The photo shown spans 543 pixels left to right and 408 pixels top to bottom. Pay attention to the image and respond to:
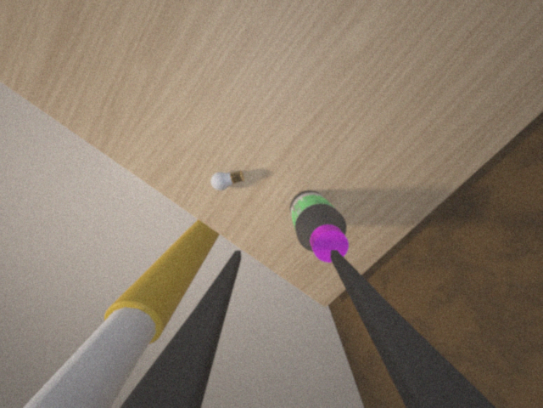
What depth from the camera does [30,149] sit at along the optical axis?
3.452 feet

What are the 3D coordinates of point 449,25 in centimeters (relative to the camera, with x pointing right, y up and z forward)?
(18.9, 19.0, 20.5)

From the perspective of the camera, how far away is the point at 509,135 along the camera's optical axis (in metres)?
0.237

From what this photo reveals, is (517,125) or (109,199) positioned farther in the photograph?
(109,199)

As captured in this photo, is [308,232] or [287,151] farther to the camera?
[287,151]

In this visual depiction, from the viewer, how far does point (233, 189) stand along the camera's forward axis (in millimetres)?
257

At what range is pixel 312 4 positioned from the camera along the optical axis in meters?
0.200

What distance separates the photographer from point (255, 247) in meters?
0.282

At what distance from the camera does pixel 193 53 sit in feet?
0.698

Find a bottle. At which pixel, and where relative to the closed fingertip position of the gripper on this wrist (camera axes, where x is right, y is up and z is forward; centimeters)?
[318, 224], offset (3.2, 2.0, 2.7)

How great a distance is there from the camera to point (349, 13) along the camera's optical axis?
202 millimetres

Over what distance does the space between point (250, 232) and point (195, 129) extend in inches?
5.94

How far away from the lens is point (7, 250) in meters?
1.233

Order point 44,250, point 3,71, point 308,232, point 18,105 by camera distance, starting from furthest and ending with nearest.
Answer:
point 44,250
point 18,105
point 3,71
point 308,232

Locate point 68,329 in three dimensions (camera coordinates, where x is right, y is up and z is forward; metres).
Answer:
(-1.498, -0.923, 1.422)

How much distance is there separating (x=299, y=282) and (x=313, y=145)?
0.203 meters

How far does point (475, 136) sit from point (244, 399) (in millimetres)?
2288

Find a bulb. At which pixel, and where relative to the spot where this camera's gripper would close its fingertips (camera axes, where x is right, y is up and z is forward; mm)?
[226, 179], offset (-66, 68, 86)

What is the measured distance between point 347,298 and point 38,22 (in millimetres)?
529
